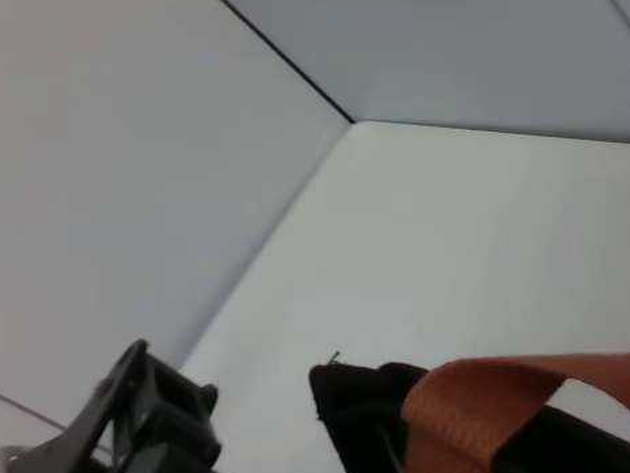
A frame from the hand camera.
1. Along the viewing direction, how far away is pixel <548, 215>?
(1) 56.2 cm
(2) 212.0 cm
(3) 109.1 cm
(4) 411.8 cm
1
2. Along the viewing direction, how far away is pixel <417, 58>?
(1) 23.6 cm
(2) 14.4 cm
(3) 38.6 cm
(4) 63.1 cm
4
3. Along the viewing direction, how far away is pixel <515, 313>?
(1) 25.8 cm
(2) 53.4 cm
2
